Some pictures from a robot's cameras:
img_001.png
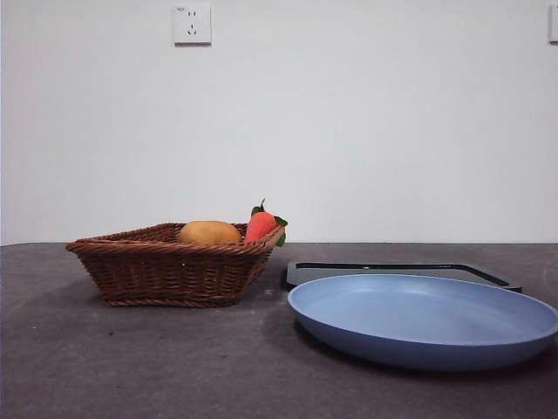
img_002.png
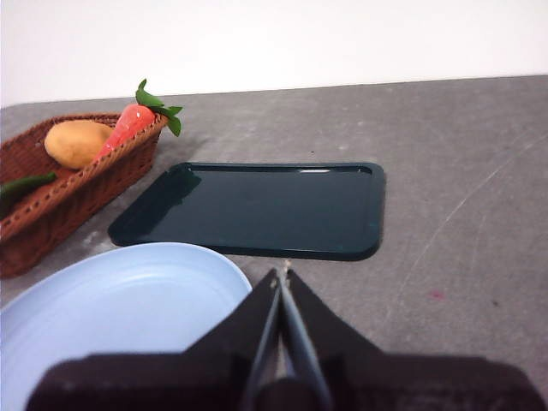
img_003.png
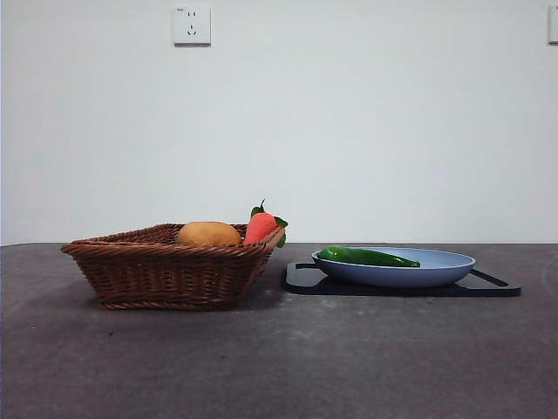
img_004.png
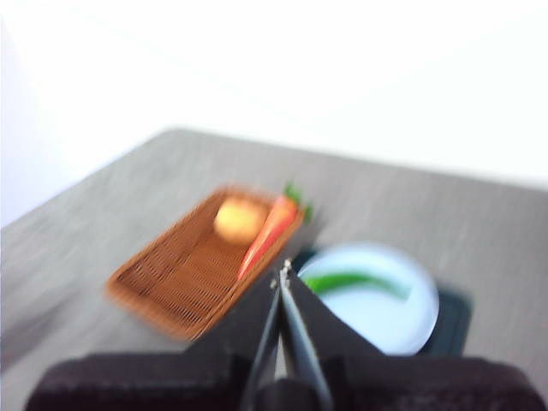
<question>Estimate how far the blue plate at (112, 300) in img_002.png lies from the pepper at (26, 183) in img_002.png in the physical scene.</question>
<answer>0.244 m</answer>
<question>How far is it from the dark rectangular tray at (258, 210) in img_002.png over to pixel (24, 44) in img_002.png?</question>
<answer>0.718 m</answer>
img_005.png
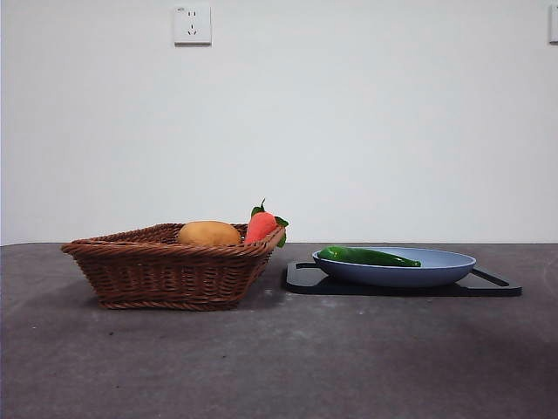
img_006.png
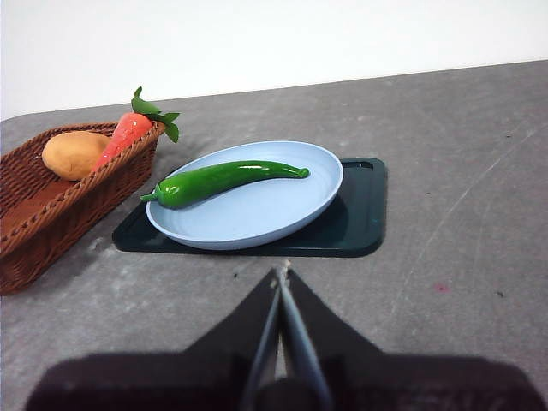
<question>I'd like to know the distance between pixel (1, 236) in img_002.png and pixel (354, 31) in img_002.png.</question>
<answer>0.581 m</answer>
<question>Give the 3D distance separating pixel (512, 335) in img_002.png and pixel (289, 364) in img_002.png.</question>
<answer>0.193 m</answer>
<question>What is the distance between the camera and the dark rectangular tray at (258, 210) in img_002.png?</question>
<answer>0.392 m</answer>
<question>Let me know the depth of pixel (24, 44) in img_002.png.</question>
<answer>0.786 m</answer>
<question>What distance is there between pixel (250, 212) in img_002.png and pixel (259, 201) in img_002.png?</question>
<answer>0.020 m</answer>
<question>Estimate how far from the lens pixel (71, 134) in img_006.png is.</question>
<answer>0.477 m</answer>
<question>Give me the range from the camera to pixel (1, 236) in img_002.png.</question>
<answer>0.303 m</answer>
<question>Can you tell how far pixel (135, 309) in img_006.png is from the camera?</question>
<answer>0.307 m</answer>
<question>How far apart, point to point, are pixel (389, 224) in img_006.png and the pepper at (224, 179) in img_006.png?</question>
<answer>0.180 m</answer>
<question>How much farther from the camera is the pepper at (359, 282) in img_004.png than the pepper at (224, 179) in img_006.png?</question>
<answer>0.156 m</answer>
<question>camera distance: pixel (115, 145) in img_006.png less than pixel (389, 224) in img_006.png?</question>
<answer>no</answer>
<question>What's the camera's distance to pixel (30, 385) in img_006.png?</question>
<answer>0.262 m</answer>
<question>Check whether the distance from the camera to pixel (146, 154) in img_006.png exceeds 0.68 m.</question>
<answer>no</answer>
